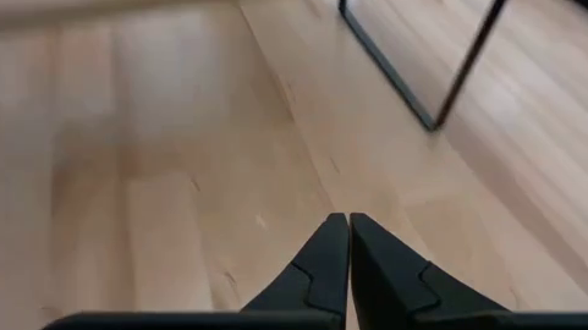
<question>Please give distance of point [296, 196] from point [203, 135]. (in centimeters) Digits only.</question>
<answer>9.5</answer>
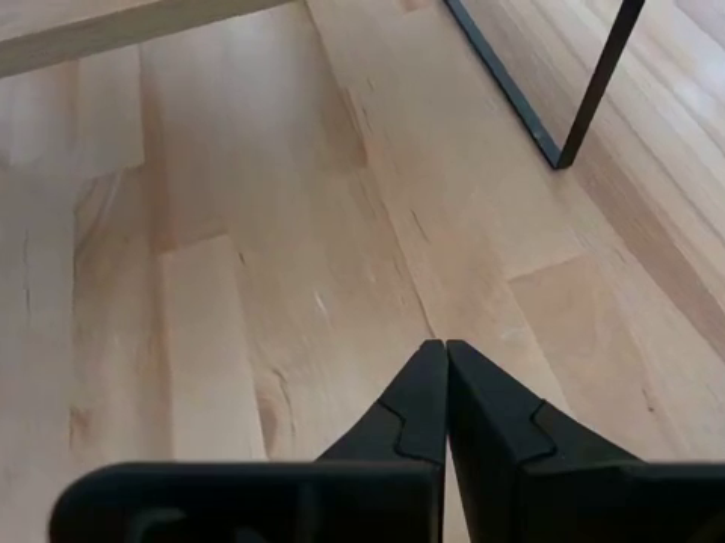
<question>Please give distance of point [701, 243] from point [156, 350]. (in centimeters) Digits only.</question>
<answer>29.6</answer>
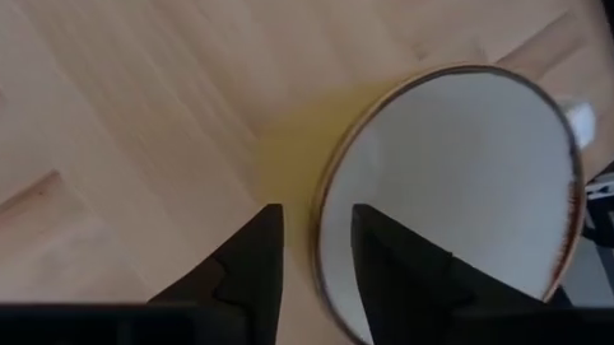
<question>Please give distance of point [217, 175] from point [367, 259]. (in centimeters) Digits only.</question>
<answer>13.1</answer>
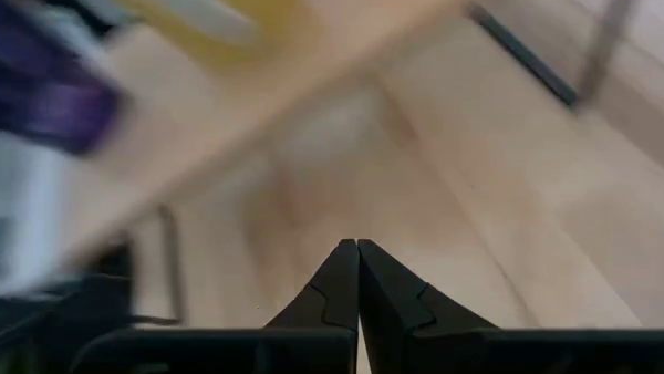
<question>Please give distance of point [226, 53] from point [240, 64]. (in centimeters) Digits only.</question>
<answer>1.2</answer>
